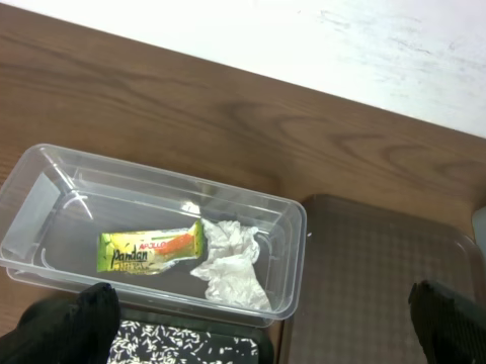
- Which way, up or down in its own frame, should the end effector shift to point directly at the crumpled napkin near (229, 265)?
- down
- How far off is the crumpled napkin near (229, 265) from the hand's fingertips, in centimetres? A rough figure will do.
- 31 centimetres
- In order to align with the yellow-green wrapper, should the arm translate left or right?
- left
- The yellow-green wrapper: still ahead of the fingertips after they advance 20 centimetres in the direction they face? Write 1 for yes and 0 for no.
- 1
